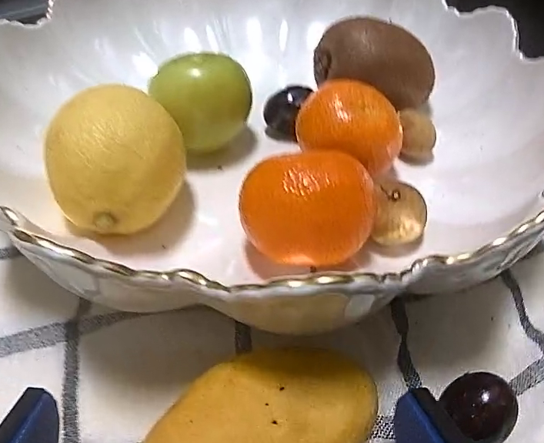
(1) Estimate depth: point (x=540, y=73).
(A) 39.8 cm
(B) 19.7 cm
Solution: B
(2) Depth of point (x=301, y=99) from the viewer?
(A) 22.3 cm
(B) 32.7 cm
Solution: A
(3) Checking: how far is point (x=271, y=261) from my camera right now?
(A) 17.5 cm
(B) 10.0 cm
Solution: A
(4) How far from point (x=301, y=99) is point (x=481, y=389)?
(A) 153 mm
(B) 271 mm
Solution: A
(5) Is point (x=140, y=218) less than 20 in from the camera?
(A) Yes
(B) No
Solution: A
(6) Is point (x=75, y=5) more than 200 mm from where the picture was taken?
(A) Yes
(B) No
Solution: A
